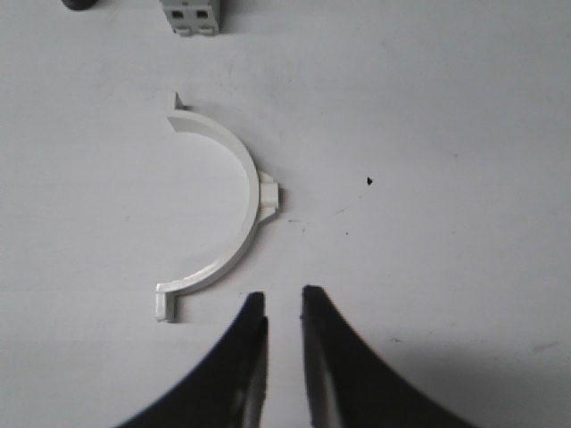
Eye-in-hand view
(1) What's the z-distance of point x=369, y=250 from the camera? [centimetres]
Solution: 27.8 cm
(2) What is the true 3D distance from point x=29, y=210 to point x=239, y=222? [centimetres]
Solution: 14.0 cm
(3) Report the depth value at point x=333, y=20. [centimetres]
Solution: 33.8 cm
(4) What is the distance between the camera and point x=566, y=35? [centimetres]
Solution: 32.6 cm
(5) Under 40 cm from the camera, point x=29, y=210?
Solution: Yep
